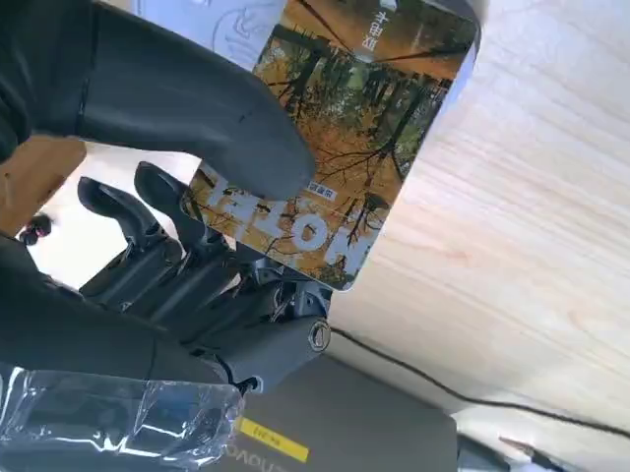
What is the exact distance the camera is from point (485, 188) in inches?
7.89

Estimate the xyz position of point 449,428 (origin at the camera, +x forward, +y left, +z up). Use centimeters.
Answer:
(42.7, -13.3, -19.1)

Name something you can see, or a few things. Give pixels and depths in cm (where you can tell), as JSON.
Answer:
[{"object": "card", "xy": [347, 147]}, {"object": "pale tabletop", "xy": [563, 197], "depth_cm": 18.9}]

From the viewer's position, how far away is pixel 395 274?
0.287 metres

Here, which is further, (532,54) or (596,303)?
(596,303)

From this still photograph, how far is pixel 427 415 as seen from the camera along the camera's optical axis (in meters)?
0.427

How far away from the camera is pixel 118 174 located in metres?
0.318

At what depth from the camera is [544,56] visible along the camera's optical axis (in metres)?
0.145

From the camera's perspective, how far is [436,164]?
200 millimetres

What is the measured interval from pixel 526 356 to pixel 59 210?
1.414ft

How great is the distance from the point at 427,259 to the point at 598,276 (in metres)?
0.085

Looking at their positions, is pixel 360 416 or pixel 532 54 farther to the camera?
pixel 360 416

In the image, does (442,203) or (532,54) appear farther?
(442,203)

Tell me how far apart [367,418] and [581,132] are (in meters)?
0.320

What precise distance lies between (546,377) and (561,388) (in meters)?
0.019

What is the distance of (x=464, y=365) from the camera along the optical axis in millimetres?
355

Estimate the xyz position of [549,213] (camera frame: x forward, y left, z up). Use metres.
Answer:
(0.200, -0.107, 0.010)

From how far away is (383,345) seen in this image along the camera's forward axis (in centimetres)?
37.9
